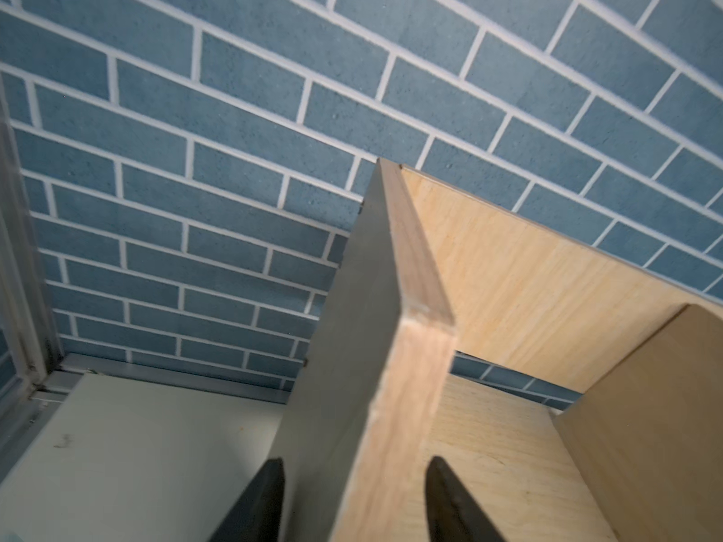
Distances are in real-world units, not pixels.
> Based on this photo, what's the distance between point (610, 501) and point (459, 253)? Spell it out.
nineteen centimetres
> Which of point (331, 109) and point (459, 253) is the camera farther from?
point (331, 109)
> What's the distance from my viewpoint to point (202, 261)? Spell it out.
thirty-five centimetres
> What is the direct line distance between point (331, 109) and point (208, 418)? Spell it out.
thirty-eight centimetres
